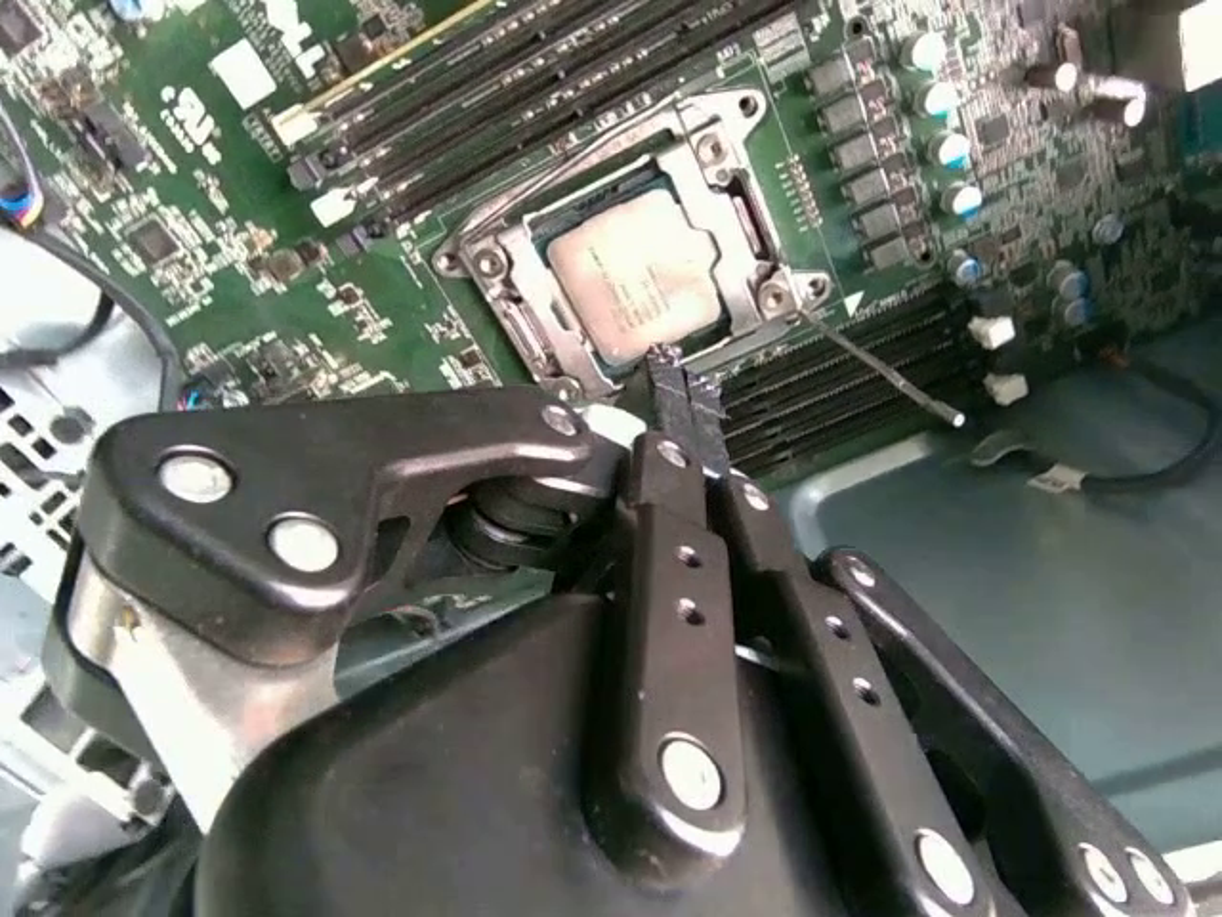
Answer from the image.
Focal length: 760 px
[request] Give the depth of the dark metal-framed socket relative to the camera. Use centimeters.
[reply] Somewhere near 23cm.
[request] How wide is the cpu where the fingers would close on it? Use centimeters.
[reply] Probably around 4cm.
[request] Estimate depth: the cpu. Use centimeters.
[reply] Close to 22cm.
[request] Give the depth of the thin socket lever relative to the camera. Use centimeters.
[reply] Its depth is about 24cm.
